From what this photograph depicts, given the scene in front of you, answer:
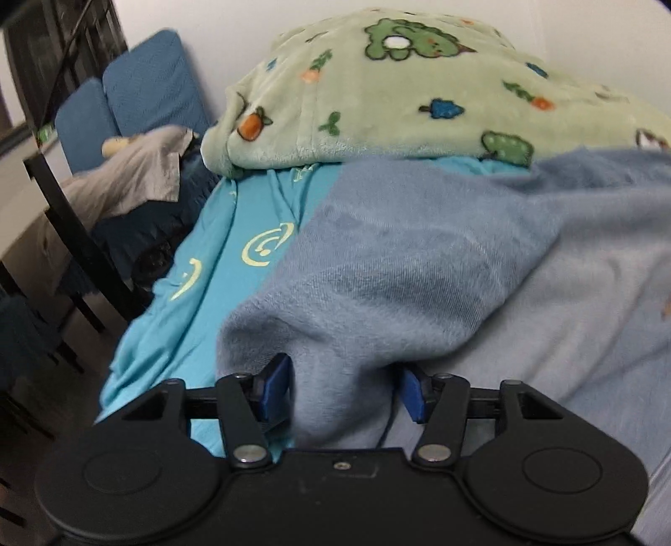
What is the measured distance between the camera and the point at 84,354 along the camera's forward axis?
891mm

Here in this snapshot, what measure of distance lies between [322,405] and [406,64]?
47.9cm

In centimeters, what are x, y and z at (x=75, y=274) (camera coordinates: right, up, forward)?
(-82.0, 3.9, 69.0)

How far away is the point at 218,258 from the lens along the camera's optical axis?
32.0 cm

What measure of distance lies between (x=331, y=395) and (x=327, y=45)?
56.3 centimetres

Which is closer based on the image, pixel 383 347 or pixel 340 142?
pixel 383 347

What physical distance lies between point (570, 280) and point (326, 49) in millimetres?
518

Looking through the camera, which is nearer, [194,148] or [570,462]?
[570,462]

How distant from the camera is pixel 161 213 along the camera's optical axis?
2.235ft

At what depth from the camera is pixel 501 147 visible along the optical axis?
0.324 m

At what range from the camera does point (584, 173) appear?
189 millimetres

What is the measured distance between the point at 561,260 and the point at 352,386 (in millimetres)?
133

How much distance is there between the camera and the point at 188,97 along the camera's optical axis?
2.547ft

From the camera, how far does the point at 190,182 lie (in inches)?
26.34

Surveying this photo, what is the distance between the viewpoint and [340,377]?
4.29 inches

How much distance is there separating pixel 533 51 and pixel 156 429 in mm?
1273

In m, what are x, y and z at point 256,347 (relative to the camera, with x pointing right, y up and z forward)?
(-0.038, -0.026, 0.130)

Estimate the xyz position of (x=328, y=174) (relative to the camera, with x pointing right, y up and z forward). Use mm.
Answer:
(-20, 152, 404)

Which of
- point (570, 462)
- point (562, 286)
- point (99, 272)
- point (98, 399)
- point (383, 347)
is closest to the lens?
point (570, 462)

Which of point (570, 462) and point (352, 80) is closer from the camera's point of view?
point (570, 462)

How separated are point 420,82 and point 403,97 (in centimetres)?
4.0

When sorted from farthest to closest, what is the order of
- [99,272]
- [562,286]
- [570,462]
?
[99,272] → [562,286] → [570,462]

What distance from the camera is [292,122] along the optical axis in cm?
41.7
